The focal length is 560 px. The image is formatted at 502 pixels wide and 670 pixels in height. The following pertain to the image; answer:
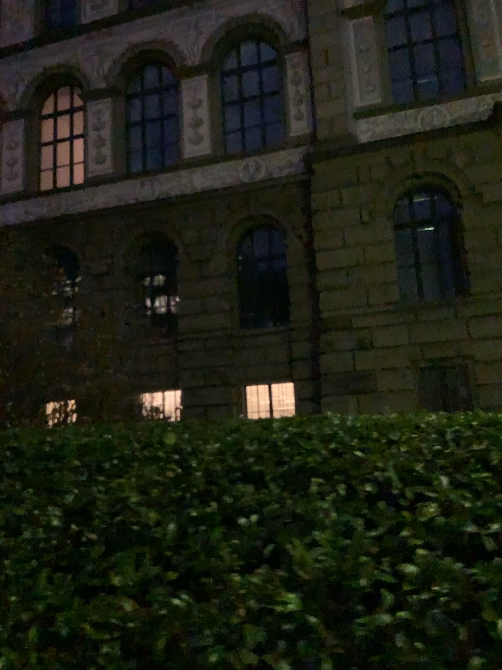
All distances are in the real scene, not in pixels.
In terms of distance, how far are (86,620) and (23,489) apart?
2.40ft

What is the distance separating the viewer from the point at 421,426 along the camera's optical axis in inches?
83.8

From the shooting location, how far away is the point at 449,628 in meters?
1.22

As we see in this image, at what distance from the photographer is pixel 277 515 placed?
5.47 ft

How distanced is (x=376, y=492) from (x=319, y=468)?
0.21 meters

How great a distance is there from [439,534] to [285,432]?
0.88 metres

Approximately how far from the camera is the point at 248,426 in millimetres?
2438

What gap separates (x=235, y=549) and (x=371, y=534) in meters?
0.37

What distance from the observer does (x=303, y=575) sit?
4.54 ft

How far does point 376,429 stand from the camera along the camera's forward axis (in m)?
2.15

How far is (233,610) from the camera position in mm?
1350

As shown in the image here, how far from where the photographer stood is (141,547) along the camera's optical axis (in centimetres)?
164

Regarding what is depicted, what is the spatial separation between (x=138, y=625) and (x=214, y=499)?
468 mm

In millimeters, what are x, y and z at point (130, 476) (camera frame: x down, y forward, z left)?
(504, 1908, 405)

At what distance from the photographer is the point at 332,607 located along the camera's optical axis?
1.35 m

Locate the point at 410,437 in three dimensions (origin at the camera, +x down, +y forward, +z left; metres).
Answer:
(0.39, 2.02, -0.58)

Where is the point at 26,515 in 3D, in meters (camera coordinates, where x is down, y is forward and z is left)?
(0.61, 1.82, 0.73)
